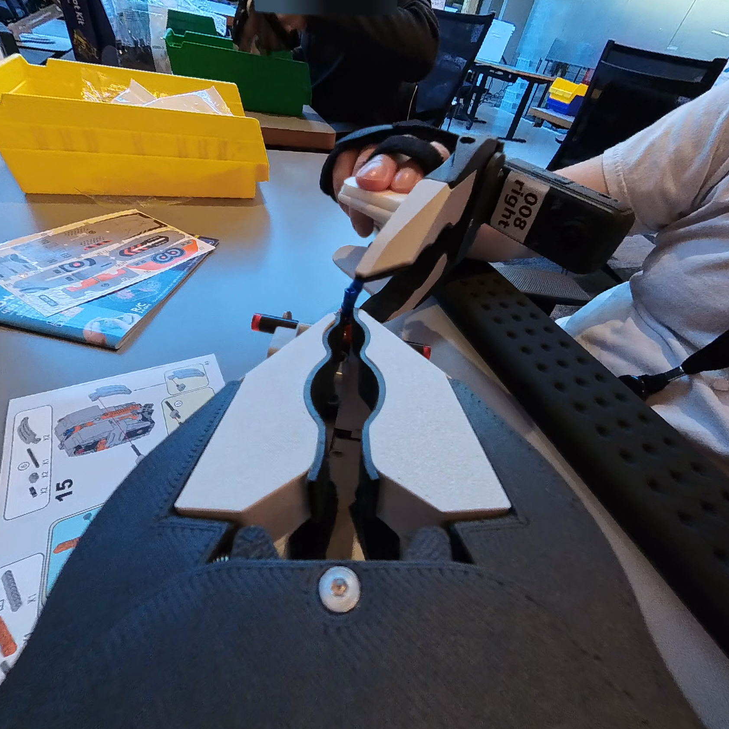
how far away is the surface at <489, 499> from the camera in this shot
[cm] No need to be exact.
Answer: It's roughly 7 cm from the lens.
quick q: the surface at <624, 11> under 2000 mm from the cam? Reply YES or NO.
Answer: NO
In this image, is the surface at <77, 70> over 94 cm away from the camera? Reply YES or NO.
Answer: NO
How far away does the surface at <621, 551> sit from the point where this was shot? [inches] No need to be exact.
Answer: Around 9 in.
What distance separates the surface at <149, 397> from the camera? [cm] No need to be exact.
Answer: 23 cm, roughly.
